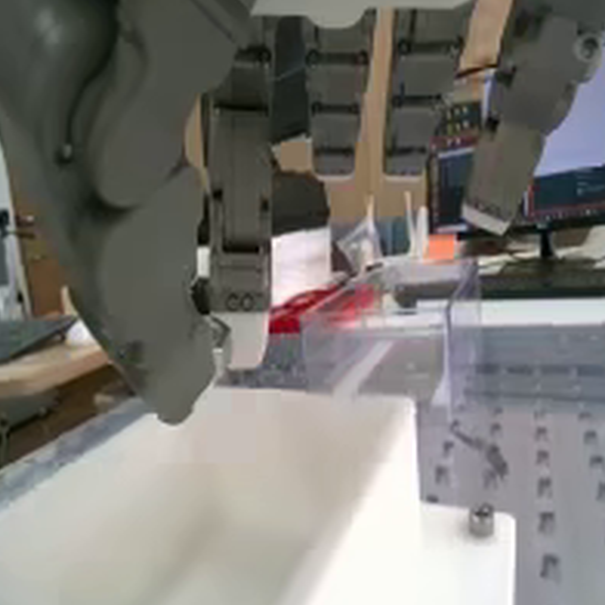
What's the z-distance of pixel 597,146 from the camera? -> About 88.3 cm
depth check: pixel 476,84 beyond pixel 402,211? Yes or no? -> No
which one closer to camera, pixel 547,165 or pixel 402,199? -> Pixel 547,165
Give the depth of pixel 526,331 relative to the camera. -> About 40.8 cm
